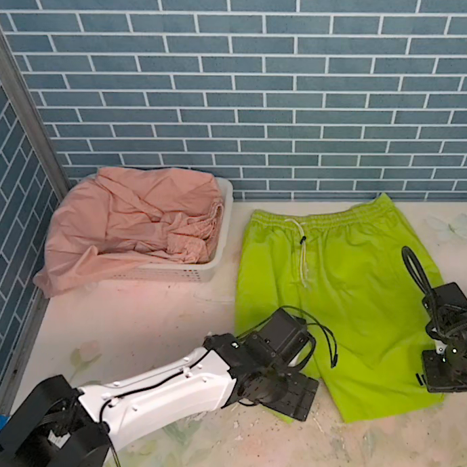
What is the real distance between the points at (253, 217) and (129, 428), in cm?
75.6
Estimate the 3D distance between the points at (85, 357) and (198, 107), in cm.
56.5
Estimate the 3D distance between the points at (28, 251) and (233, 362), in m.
0.718
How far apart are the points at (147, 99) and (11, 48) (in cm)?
26.6
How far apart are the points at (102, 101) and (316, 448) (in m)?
0.827
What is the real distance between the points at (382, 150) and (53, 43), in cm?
72.7
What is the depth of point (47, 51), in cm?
99.3
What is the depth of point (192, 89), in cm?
104.4
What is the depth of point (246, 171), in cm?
122.2
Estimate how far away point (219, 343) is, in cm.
63.1
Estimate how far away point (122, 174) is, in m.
1.159
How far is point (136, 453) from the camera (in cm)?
86.0
